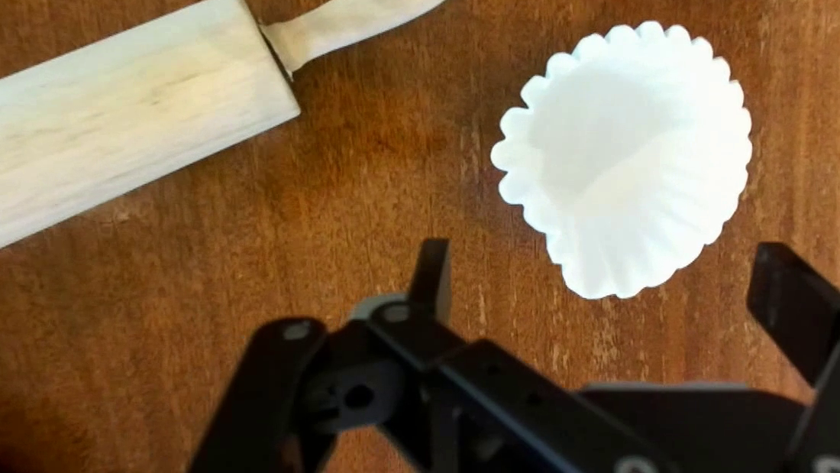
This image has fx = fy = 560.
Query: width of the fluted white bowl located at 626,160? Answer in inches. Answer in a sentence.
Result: The breadth of the fluted white bowl located at 626,160 is about 5.3 in.
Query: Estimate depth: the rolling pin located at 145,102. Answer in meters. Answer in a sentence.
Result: The rolling pin located at 145,102 appears at a camera distance of 0.210 m.
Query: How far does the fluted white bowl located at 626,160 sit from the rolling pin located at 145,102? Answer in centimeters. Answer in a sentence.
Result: The segment joining the rolling pin located at 145,102 and the fluted white bowl located at 626,160 has a length of 24.3 cm.
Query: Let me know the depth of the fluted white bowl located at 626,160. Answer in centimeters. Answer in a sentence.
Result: The distance from the camera to the fluted white bowl located at 626,160 is 33.3 cm.
